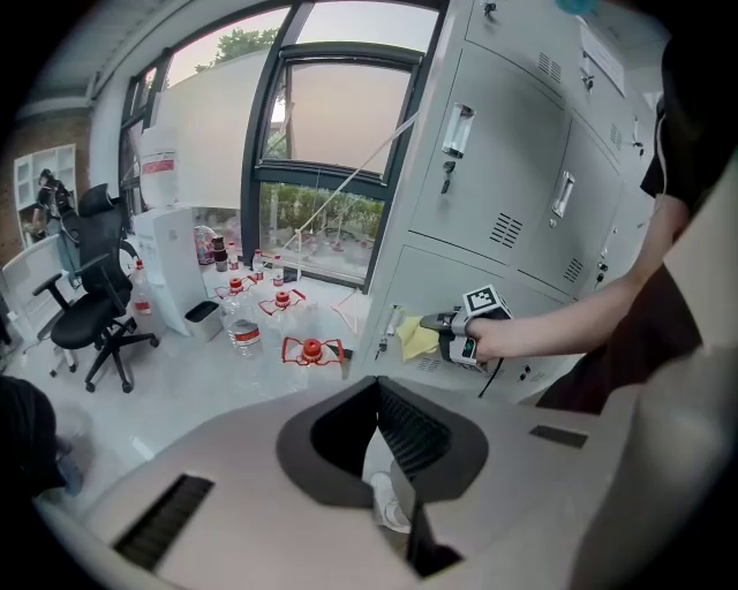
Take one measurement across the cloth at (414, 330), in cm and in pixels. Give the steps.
Actual size ≈ 9.8 cm
Endpoints: (410, 316), (422, 353)
Size in the image = √((422 - 410)² + (353 - 316)²) = 39 px
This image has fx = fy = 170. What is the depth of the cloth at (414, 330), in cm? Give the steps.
Distance from the camera = focal length · actual size / size in the image = 170 · 9.8 / 39 = 42.7 cm
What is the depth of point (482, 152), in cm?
24.6
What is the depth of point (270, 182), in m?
0.97
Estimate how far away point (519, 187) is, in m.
0.26
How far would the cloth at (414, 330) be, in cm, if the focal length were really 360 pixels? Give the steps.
Distance from the camera = focal length · actual size / size in the image = 360 · 9.8 / 39 = 90.5 cm
